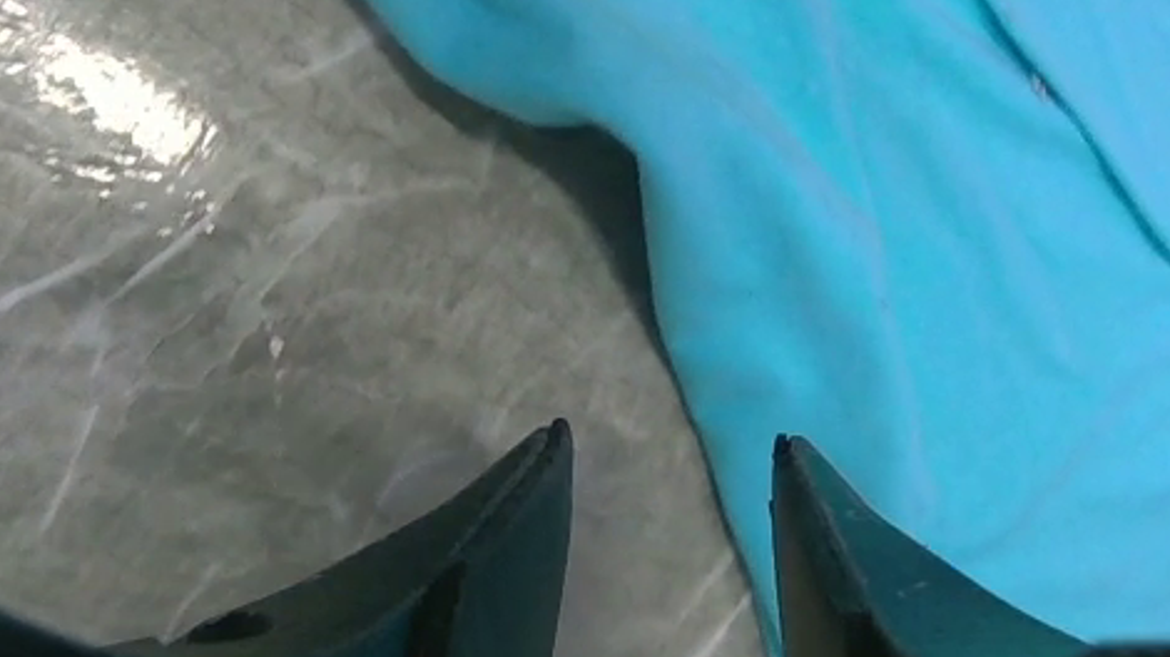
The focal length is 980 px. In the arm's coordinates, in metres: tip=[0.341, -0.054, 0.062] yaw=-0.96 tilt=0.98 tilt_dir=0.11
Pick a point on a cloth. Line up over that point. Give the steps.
Cloth: at (1019, 225)
Going straight down, the gripper lands at: (531, 414)
Offset right in the image ≈ 0.139 m
Offset up in the image ≈ 0.040 m
Image right, in the arm's axes = (cos(yaw), sin(yaw)) = (cos(-0.96), sin(-0.96)) = (0.574, -0.819)
Image up, in the arm's axes = (-sin(yaw), cos(yaw)) = (0.819, 0.574)
Move = offset right × image right + offset up × image up = 0.139 × (0.574, -0.819) + 0.040 × (0.819, 0.574) = (0.113, -0.091) m
Goal = tip + move = (0.341, -0.054) + (0.113, -0.091) = (0.454, -0.145) m
Length of the move = √(0.113² + (-0.091)²) = 0.145 m
Lined up before moving (within 0.02 m)? 0.145 ≥ 0.02, so no
